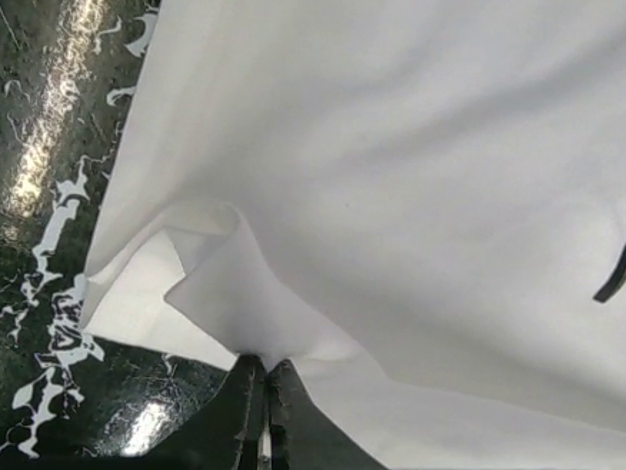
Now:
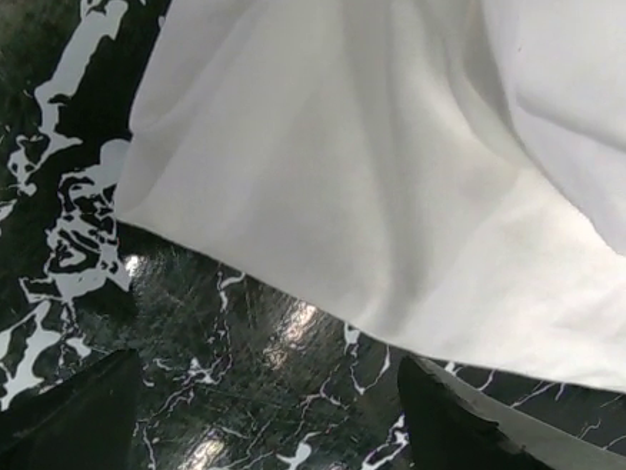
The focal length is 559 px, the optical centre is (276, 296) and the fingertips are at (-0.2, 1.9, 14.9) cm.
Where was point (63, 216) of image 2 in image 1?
[56, 317]
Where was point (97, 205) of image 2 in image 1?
[76, 310]
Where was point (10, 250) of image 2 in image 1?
[27, 337]
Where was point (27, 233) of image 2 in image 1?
[36, 327]
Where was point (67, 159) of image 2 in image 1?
[55, 285]
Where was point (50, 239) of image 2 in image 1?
[50, 330]
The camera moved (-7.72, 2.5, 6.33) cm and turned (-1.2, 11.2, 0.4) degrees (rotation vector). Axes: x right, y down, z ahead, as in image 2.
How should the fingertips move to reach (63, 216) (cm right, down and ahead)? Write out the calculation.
Same point in image 1: (56, 317)
Lens distortion: small
Without the rotation = (56, 317) rotated by (1.2, -11.2, -0.4) degrees = (-82, 309)
Disparity in x = -82 - 63 = -145 px
Pixels from centre = -82 - 276 = -358 px
Depth = (focal length * move right - pixels from centre * move ahead) / disparity = (559 * (-7.72) - (-358) * 6.33) / (-145) = (-4315.48 - (-2266.14)) / (-145) = -2049.34 / (-145) = 14.1 cm
Right of the camera = (x - centre x) * depth / focal length = (63 - 276) * 14.1 / 559 = -5.4 cm
Down from the camera = (y - centre y) * depth / focal length = (216 - 296) * 14.1 / 559 = -2.0 cm
From the fingertips = (right, down, depth) - fingertips = (-5.4, -2.0, 14.1) - (-0.2, 1.9, 14.9) = (-5.2, -3.9, -0.8) cm
Would closing now pinch that exact spot? no
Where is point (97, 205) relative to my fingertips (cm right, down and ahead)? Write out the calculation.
Same point in image 1: (76, 310)
Lens distortion: small
Without the rotation = (76, 310) rotated by (1.2, -11.2, -0.4) degrees = (-58, 301)
Disparity in x = -58 - 97 = -155 px
Pixels from centre = -58 - 276 = -334 px
Depth = (focal length * move right - pixels from centre * move ahead) / disparity = (559 * (-7.72) - (-334) * 6.33) / (-155) = (-4315.48 - (-2114.22)) / (-155) = -2201.26 / (-155) = 14.2 cm
Right of the camera = (x - centre x) * depth / focal length = (97 - 276) * 14.2 / 559 = -4.5 cm
Down from the camera = (y - centre y) * depth / focal length = (205 - 296) * 14.2 / 559 = -2.3 cm
From the fingertips = (right, down, depth) - fingertips = (-4.5, -2.3, 14.2) - (-0.2, 1.9, 14.9) = (-4.3, -4.2, -0.7) cm
Would closing now pinch that exact spot? no
